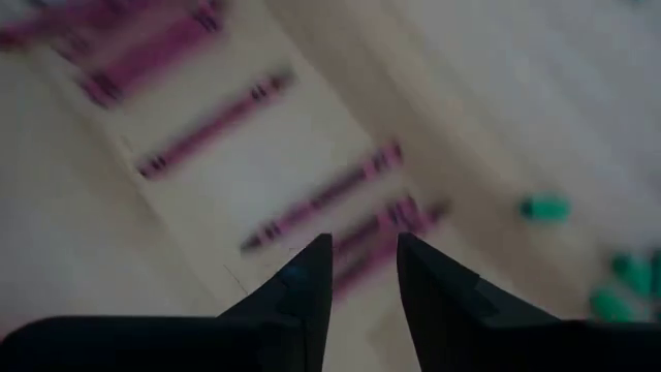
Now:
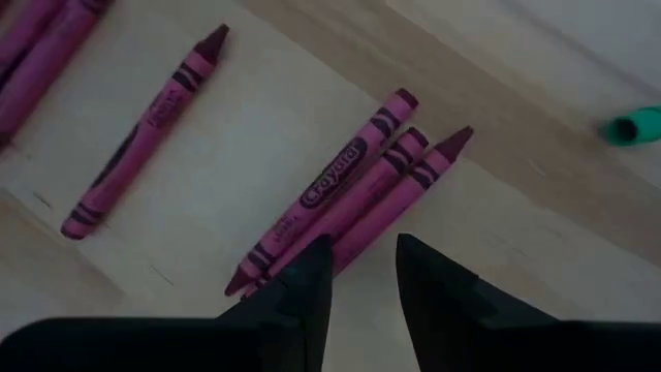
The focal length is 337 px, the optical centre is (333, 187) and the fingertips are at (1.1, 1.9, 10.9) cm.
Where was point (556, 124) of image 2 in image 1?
[493, 198]
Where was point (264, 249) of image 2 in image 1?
[277, 228]
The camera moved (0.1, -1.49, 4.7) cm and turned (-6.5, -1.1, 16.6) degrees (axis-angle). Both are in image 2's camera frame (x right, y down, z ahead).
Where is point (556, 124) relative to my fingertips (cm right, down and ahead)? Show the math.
In image 1: (493, 198)
Lens distortion: small
Corrected for the turn = (493, 198) rotated by (6.5, 1.1, -16.6) degrees = (493, 112)
Parallax in x = 493 - 556 = -63 px
Pixels from centre = 493 - 333 = 160 px
Depth = (focal length * move right - pixels from centre * move ahead) / parallax = (337 * 0.1 - 160 * 4.7) / (-63) = (33.7 - 752) / (-63) = -718.3 / (-63) = 11.4 cm
Right of the camera = (x - centre x) * depth / focal length = (556 - 333) * 11.4 / 337 = 7.5 cm
Down from the camera = (y - centre y) * depth / focal length = (124 - 187) * 11.4 / 337 = -2.1 cm
From the fingertips = (right, down, depth) - fingertips = (7.5, -2.1, 11.4) - (1.1, 1.9, 10.9) = (6.4, -4.0, 0.5) cm
Between the fingers? no
